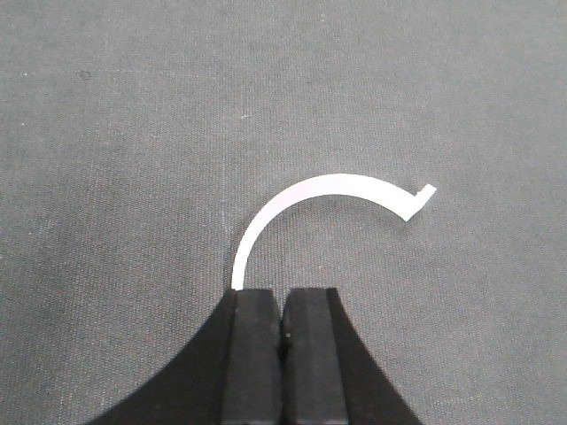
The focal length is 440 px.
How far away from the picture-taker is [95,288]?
303 mm

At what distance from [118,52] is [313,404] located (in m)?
0.360

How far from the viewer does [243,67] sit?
37.2cm

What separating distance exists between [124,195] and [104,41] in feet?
0.459

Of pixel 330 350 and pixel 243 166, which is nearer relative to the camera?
pixel 330 350

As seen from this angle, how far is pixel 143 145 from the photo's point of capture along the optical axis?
1.121 ft

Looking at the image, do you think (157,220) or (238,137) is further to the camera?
(238,137)

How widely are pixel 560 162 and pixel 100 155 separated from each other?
37.2 cm

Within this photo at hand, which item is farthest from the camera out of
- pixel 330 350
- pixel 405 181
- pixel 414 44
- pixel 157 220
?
pixel 414 44

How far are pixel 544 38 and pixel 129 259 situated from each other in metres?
0.417

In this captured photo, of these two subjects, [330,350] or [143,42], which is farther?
[143,42]

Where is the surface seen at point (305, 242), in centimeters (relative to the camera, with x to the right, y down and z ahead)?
(2.4, 3.7, 32.2)

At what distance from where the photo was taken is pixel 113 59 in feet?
1.198

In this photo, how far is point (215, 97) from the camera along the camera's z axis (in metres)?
0.360

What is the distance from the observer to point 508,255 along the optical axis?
0.334 metres

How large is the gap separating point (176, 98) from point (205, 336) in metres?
0.296

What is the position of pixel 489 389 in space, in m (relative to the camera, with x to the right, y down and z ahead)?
(0.146, 0.132, 0.296)

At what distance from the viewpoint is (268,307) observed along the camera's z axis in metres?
0.098

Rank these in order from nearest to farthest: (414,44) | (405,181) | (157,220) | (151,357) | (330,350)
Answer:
(330,350)
(151,357)
(157,220)
(405,181)
(414,44)

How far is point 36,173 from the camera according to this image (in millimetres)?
329

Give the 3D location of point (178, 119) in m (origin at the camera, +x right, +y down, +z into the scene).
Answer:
(-0.075, -0.058, 0.350)

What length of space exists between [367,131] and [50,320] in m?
0.272

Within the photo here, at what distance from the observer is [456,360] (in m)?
0.301
